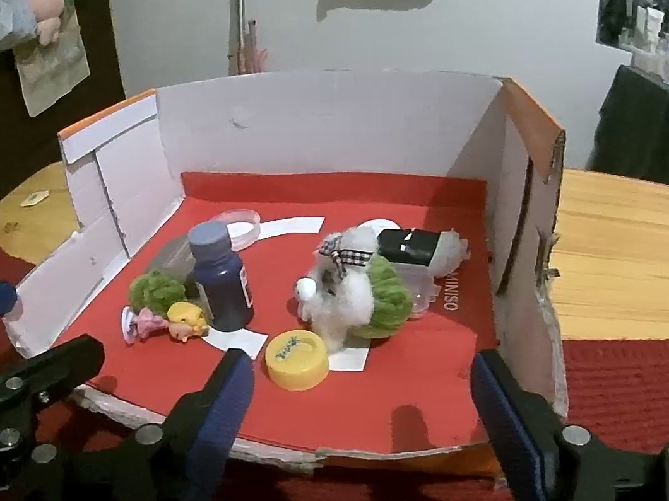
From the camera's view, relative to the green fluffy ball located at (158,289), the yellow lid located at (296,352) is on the right.
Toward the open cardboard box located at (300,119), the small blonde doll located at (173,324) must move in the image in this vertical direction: up.
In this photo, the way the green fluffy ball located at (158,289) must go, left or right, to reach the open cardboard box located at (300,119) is right.
